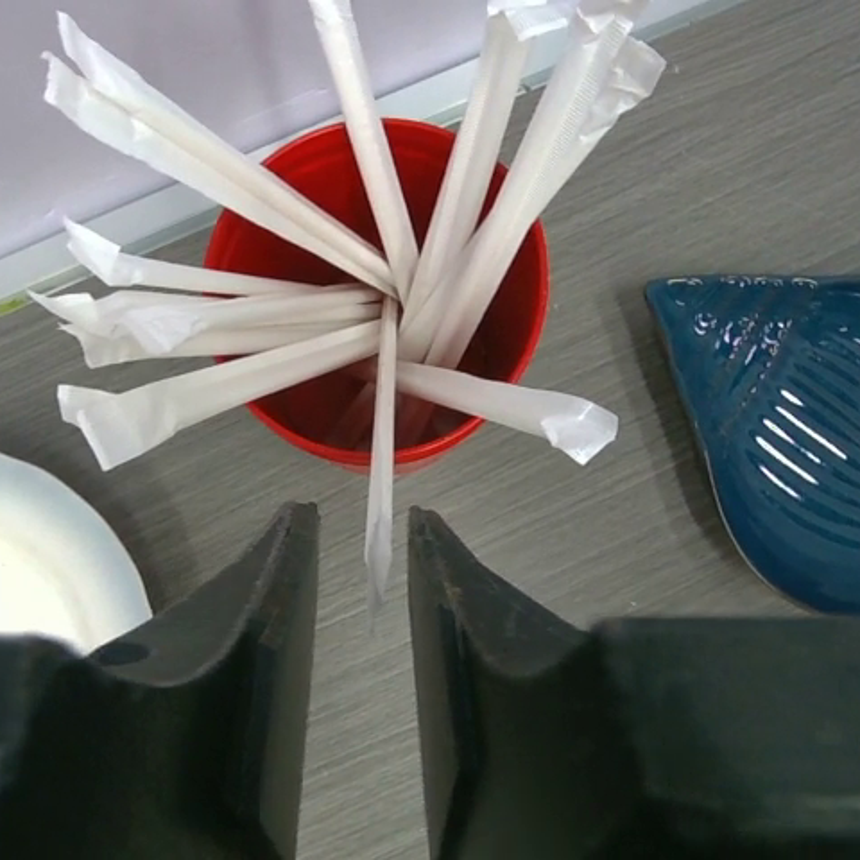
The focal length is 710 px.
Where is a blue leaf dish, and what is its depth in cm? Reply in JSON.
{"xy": [810, 377], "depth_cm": 33.5}
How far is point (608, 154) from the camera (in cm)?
37.1
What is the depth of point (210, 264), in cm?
20.9
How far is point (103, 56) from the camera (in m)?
0.163
